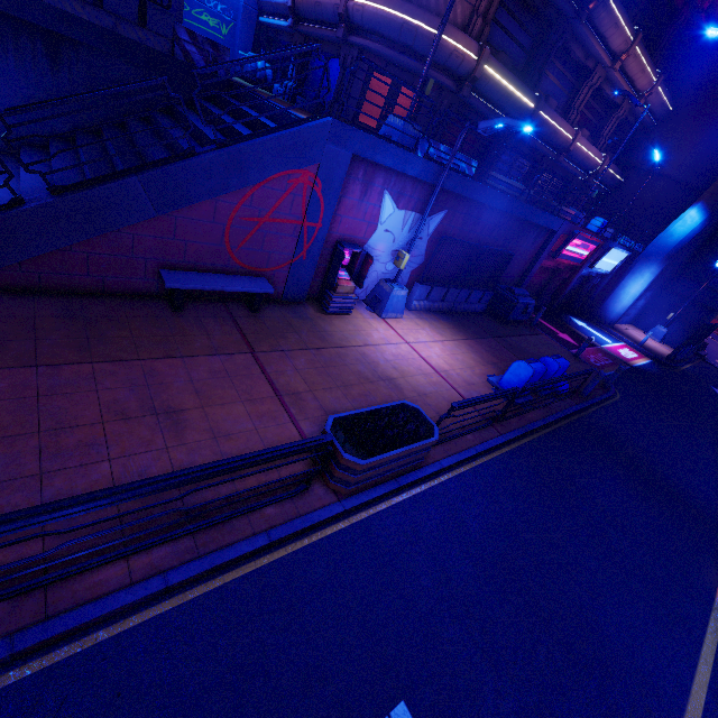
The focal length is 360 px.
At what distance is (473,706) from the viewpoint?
4297 mm

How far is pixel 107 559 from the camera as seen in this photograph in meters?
3.93

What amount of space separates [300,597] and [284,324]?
20.6 ft

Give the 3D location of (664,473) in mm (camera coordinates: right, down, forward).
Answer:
(9194, 3458, 10797)

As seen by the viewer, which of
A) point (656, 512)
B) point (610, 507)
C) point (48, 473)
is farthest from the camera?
point (656, 512)

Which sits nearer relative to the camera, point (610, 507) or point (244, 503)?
point (244, 503)

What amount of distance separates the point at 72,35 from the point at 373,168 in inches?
334

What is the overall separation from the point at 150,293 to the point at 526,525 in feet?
30.8

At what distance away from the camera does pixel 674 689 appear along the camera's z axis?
540cm

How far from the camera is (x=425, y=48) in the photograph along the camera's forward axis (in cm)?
1403

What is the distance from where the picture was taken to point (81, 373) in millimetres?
5824

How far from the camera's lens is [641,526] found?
27.2 ft

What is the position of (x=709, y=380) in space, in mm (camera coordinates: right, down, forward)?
(22812, 1423, 23359)

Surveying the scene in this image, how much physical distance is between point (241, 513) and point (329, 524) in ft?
4.48

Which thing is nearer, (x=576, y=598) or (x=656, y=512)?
(x=576, y=598)

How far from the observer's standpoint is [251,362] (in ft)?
24.9

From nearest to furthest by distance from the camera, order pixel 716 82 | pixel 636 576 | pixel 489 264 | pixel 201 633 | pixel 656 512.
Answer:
pixel 201 633 < pixel 636 576 < pixel 656 512 < pixel 489 264 < pixel 716 82

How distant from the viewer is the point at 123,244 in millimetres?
7270

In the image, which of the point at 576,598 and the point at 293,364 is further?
the point at 293,364

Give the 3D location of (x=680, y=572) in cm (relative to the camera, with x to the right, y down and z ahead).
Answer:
(674, 448, 753)

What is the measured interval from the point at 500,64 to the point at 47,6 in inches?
627

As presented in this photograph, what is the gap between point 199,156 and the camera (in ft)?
23.1

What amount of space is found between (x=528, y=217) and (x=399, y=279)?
6210 mm
